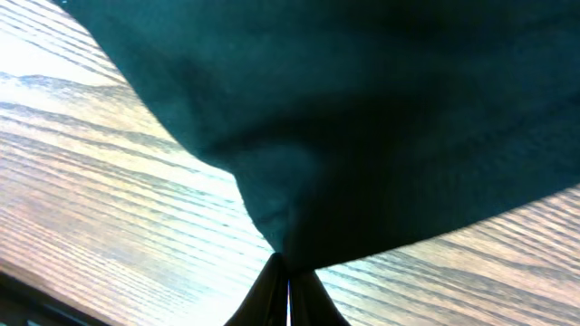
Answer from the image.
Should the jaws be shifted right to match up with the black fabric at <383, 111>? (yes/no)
Yes
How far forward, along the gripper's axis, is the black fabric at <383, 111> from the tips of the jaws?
2.2 cm
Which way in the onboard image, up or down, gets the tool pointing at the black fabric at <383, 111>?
Up
